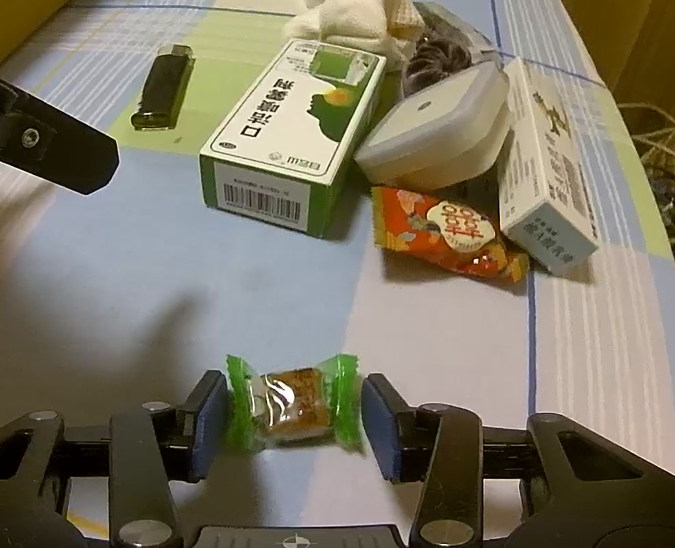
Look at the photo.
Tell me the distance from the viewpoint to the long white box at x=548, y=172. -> 20.3 centimeters.
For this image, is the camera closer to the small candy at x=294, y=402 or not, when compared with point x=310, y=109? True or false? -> True.
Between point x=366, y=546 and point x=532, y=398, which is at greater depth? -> Point x=532, y=398.
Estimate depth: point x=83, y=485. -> 14.3 centimeters.
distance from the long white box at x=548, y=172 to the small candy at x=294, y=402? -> 14.1 centimeters.
